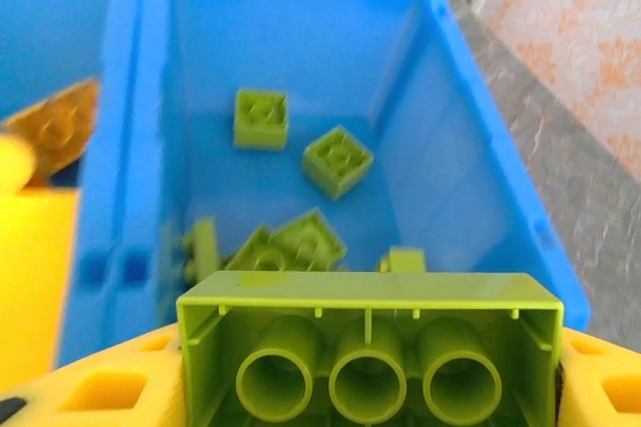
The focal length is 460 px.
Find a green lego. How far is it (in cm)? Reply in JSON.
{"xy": [336, 160], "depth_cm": 28.7}
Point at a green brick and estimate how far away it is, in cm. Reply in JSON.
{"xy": [328, 365], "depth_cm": 8.4}
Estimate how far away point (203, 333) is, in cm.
7.7
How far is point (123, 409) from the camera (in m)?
0.063
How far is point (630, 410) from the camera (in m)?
0.062
